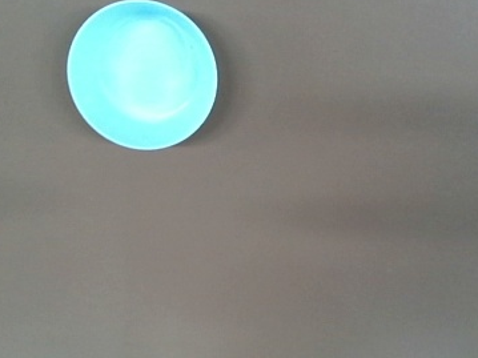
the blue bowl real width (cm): 12.6
